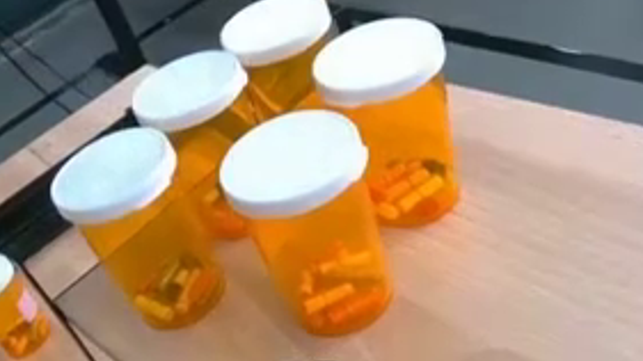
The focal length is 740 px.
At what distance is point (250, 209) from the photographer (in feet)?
0.74

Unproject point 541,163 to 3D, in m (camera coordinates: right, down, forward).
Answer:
(0.081, -0.005, 0.287)

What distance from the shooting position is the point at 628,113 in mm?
1900

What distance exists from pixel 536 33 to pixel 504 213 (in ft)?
7.13

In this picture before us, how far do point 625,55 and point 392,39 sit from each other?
2.00 meters

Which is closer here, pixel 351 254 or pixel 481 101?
pixel 351 254

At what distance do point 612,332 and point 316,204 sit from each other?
0.09m

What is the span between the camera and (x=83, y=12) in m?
3.51

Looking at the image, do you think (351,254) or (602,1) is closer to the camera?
(351,254)

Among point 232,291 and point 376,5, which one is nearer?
point 232,291

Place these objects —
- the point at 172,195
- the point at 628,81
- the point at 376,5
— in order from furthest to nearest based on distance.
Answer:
the point at 376,5
the point at 628,81
the point at 172,195

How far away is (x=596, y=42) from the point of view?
86.22 inches

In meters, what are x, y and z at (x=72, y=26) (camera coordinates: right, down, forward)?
(-1.180, -0.724, 3.482)

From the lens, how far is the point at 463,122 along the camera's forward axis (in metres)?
0.32

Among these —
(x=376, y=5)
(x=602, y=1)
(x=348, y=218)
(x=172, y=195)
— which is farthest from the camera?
(x=376, y=5)

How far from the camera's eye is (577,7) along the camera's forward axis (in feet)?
7.74

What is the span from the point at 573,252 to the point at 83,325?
0.19 m

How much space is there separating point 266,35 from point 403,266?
0.11 meters

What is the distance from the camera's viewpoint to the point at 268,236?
0.23 metres

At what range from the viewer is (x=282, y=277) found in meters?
0.24

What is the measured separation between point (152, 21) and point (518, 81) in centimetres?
174.6

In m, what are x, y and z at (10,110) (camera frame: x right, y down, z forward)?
(-1.284, -0.288, 2.982)

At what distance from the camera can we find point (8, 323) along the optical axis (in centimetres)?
49.6
